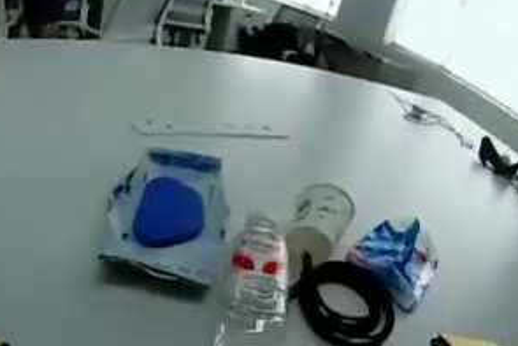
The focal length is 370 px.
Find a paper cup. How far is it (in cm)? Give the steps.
Position in the image: (323, 208)
Endpoints: (291, 220), (340, 236)
Apparent span = sqrt((340 - 291)^2 + (236 - 220)^2) = 52 px
True span: about 5.6 cm
Distance from the camera = focal length * true span / apparent span = 370 * 5.6 / 52 = 39.8 cm
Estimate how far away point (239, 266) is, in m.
0.30
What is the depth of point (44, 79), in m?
0.68
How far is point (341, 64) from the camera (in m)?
2.70
